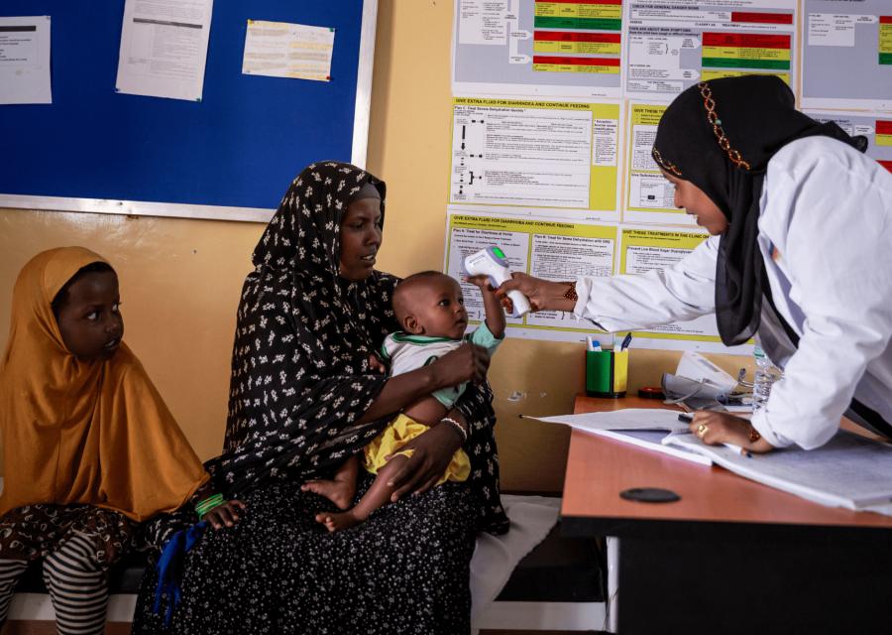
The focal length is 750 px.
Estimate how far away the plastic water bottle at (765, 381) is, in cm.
238.7
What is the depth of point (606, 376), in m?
2.43
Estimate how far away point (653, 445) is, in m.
1.39
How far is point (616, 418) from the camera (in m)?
1.61
